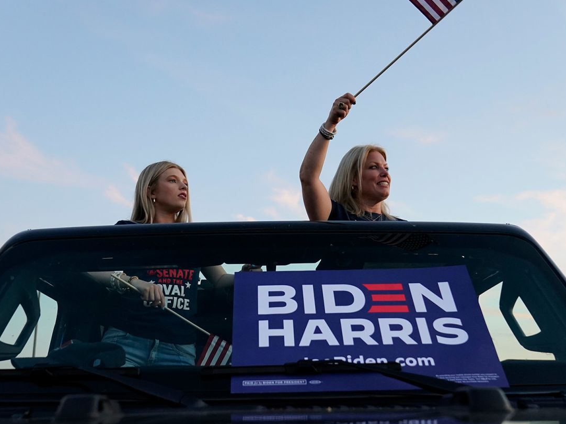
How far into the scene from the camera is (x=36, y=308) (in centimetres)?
243

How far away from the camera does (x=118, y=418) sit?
5.55 ft

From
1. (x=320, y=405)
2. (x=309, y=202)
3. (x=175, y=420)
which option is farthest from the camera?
(x=309, y=202)

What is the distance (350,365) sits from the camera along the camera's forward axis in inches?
80.2

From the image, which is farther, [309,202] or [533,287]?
[309,202]

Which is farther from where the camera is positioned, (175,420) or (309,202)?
(309,202)

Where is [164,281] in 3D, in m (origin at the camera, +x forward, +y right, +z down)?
(2.44, -0.35, 0.20)

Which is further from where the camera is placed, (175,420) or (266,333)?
(266,333)

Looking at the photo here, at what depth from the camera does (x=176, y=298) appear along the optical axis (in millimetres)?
2369

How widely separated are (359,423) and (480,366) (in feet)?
2.13

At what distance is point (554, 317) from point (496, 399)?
0.71m

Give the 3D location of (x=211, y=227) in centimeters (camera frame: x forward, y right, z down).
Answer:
(252, -22, 5)

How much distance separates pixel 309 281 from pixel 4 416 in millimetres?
858

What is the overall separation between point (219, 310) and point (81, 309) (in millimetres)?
427

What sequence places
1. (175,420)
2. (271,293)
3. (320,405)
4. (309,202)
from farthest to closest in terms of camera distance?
(309,202) → (271,293) → (320,405) → (175,420)

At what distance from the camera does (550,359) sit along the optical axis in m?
2.20

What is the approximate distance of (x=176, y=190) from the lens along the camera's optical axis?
5178 millimetres

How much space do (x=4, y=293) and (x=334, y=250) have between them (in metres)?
0.96

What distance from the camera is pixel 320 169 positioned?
4972 mm

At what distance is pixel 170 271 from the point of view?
8.12 ft

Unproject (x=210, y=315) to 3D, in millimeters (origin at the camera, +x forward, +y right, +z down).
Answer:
(2278, -198, 281)

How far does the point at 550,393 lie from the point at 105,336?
1.17 meters

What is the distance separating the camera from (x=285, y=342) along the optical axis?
2127 mm
